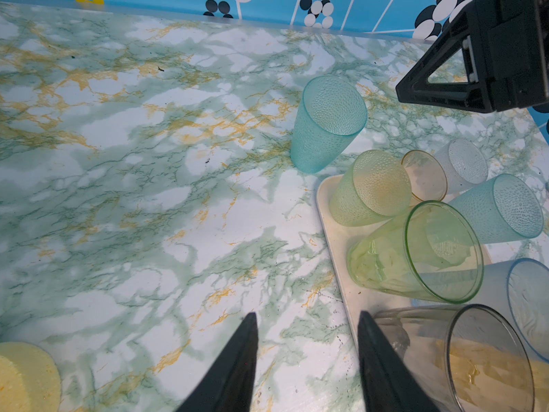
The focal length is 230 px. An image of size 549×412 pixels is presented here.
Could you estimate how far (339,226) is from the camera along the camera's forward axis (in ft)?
1.064

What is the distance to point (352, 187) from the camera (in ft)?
0.777

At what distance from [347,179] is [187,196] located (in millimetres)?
201

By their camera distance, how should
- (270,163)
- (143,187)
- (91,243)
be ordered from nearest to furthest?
1. (91,243)
2. (143,187)
3. (270,163)

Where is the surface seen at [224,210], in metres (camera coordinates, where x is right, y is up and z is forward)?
(-0.061, -0.004, 0.313)

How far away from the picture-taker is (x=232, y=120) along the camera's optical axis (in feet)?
1.163

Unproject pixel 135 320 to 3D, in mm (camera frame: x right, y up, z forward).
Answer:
(-140, -108, 269)

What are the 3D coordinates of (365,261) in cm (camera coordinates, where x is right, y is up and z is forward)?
(10.4, -5.8, 25.3)

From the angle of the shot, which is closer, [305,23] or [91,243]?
[91,243]

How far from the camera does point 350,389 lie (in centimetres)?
27.2

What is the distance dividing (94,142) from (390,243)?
361 mm

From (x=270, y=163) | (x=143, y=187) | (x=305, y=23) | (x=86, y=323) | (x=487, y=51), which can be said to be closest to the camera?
(x=487, y=51)

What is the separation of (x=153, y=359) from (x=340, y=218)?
0.248 metres

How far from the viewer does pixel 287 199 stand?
0.330 m

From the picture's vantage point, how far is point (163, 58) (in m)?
0.367

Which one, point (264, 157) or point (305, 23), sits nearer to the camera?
point (264, 157)

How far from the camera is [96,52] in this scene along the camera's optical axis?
353 millimetres

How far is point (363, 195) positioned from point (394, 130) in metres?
0.246

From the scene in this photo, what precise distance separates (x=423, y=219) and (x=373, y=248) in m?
0.056

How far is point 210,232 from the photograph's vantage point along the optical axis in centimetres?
30.3

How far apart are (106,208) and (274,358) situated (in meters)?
0.251

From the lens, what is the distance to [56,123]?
31.6 cm

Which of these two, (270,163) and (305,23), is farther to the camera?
(305,23)
